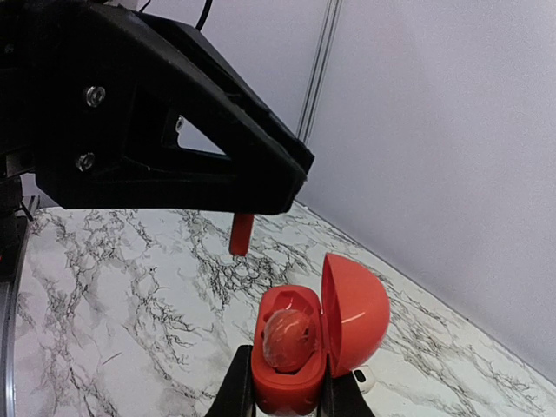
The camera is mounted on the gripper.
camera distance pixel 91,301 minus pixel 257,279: -151 millimetres
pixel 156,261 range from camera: 471 millimetres
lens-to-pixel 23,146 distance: 75 millimetres
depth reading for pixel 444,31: 520 millimetres
